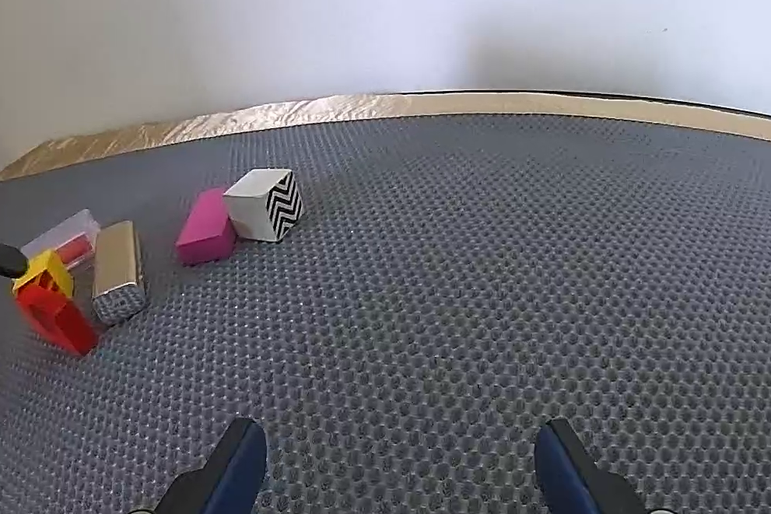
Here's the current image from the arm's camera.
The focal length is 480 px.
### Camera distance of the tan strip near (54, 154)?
22.7in

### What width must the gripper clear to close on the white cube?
1.8in

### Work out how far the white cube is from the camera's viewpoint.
11.0in

